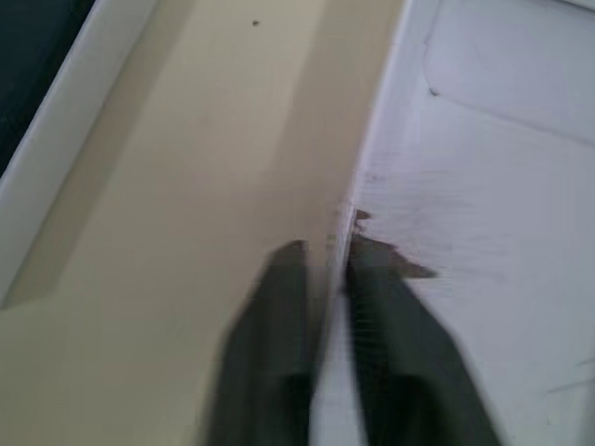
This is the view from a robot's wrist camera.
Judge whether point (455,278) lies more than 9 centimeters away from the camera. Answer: yes
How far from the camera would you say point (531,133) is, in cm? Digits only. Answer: 12.0
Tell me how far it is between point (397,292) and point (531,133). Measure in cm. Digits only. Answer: 8.1
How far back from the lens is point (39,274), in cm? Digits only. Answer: 10.2
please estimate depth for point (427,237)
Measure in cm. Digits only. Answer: 11.0
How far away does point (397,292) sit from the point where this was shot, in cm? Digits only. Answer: 7.5
